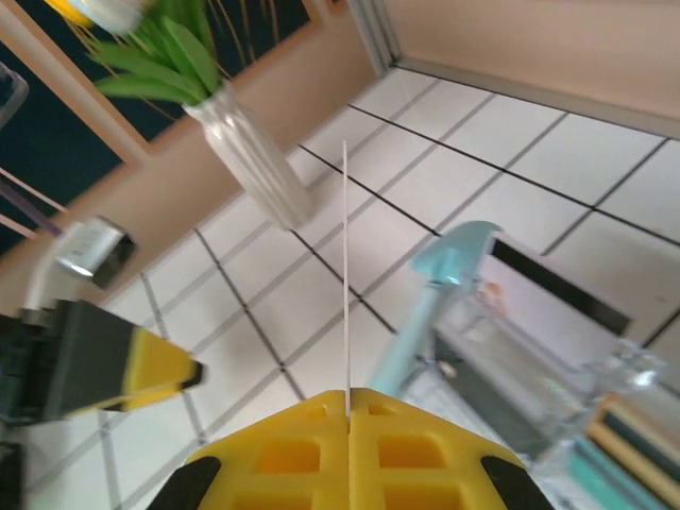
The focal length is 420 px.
- How far does the spot at pixel column 543, row 180 lie from the point of view of this shot?
- 40 cm
- Straight-line distance, the spot at pixel column 509, row 98 to the spot at pixel column 543, row 180?
- 15 cm
- How far are the spot at pixel column 403, row 130 and the spot at pixel column 616, row 313 from each other?
- 41 cm
- Could you estimate how far the spot at pixel column 403, row 130 is from the camera?
- 55 cm
- Find the distance between the spot at pixel column 458, row 138 and the spot at pixel column 83, row 85.
- 47 cm
- How far back from the lens is the spot at pixel column 83, row 85?
- 53 cm
- camera to the spot at pixel column 616, row 313 distance pls
- 20 cm
- Check whether the distance from the camera to the spot at pixel column 458, row 138 exceeds 110 cm. True or false?
- False
